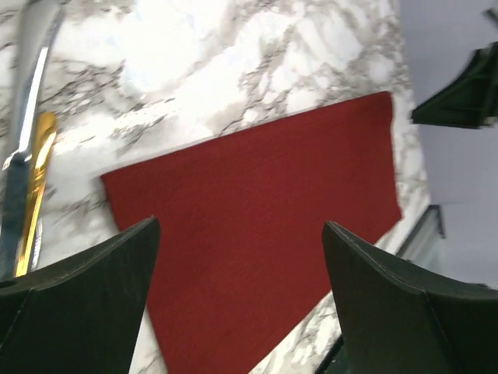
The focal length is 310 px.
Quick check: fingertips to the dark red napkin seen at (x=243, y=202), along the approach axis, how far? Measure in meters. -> 0.112 m
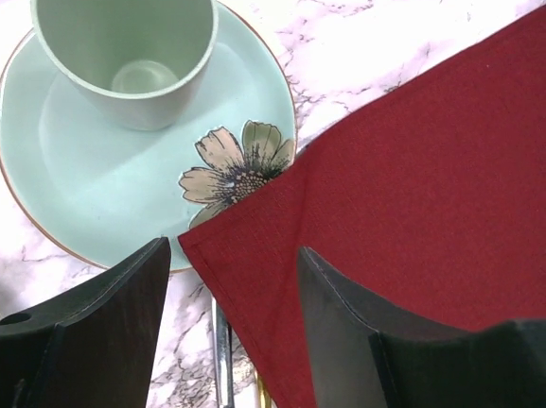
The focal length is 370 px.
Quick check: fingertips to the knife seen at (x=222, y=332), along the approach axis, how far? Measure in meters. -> 0.022 m
